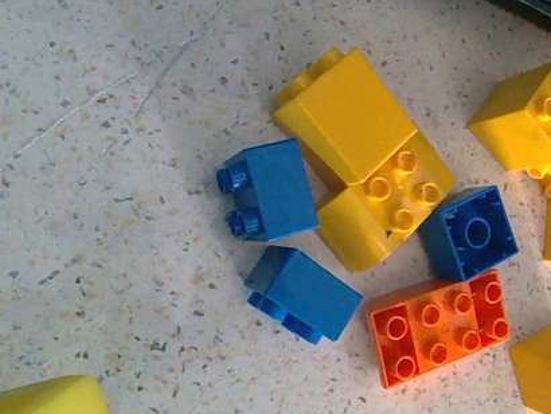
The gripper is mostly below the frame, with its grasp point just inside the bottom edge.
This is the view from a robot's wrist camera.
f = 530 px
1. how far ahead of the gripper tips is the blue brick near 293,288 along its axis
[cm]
7.7 cm
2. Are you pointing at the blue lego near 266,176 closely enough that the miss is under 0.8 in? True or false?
False
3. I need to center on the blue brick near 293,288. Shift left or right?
Left
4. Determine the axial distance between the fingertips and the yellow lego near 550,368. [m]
0.107 m
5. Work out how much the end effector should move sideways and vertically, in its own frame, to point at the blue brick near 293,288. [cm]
Left 2.3 cm, down 2.9 cm
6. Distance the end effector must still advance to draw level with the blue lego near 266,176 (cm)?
9.1 cm
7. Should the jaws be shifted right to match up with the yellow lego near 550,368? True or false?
True
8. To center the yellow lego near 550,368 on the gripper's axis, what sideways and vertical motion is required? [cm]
Right 8.3 cm, down 9.2 cm
